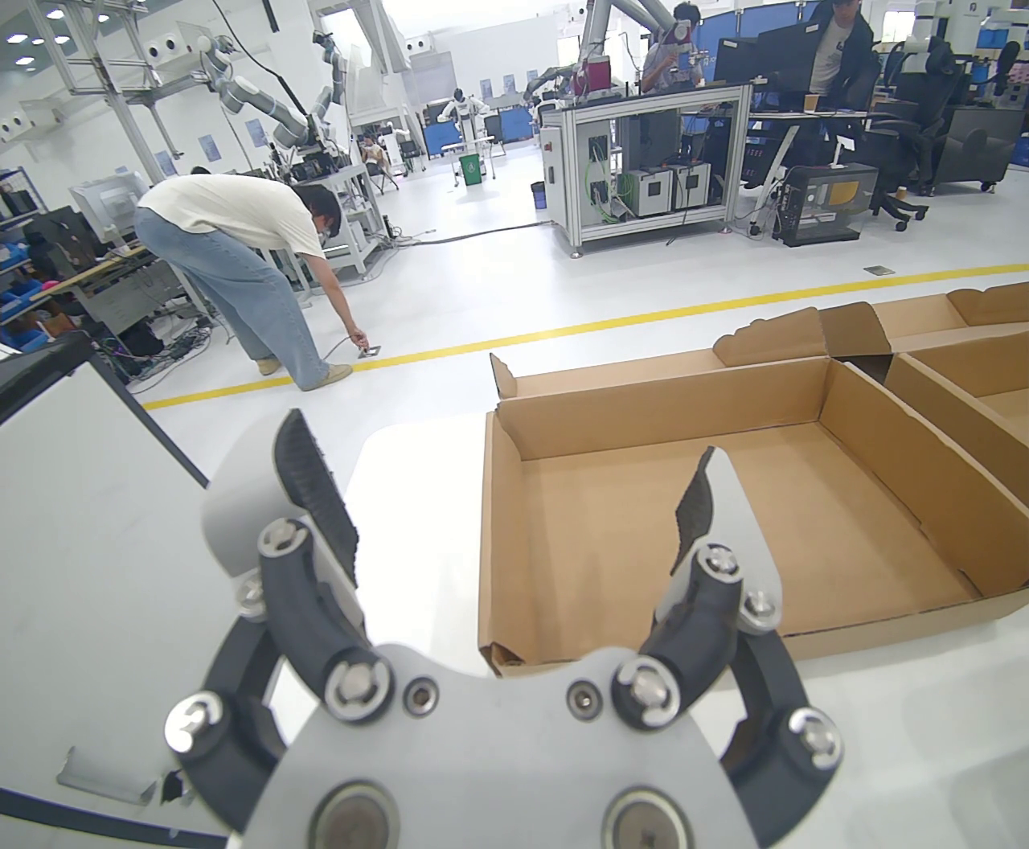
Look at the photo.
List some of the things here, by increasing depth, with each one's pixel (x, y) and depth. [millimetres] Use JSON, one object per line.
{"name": "open brown cardboard box", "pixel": [879, 528], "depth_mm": 266}
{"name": "black computer monitor", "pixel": [786, 55], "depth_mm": 2077}
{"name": "black computer monitor", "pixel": [736, 60], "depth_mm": 2410}
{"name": "black office chair", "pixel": [895, 157], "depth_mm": 2446}
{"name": "white metal control box", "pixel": [691, 182], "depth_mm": 2713}
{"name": "white metal control box", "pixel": [645, 194], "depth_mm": 2727}
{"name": "white metal control box", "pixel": [592, 184], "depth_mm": 2732}
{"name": "white metal control box", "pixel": [550, 137], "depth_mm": 2732}
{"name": "green trash bin", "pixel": [470, 164], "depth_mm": 5486}
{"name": "black office chair", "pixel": [410, 150], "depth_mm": 5828}

